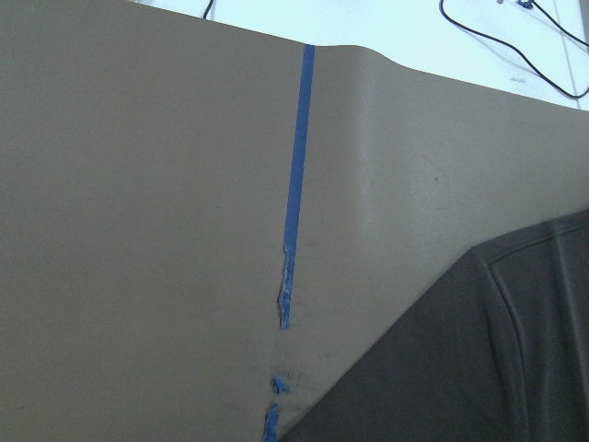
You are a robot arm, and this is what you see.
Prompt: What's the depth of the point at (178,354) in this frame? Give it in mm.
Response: 271 mm

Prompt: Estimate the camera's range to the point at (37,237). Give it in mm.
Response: 282 mm

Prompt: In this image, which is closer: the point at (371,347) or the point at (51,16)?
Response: the point at (371,347)

